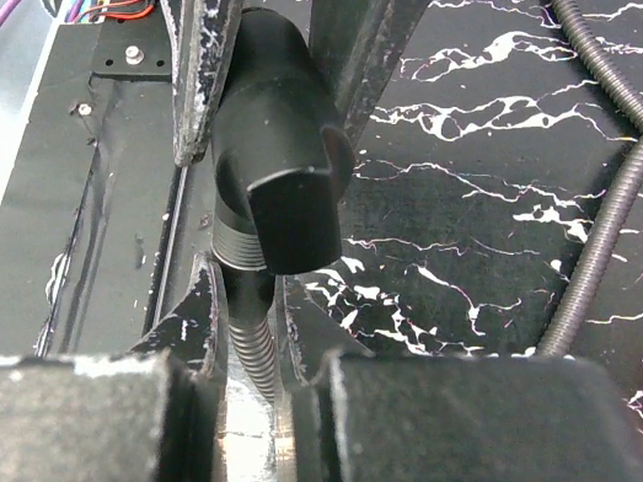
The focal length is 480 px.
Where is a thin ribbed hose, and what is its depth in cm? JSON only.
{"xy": [620, 198], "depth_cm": 27.5}
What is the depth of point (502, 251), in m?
0.286
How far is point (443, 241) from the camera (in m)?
0.292
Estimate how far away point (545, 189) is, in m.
0.297
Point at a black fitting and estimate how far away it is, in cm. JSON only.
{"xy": [280, 149], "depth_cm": 7.5}
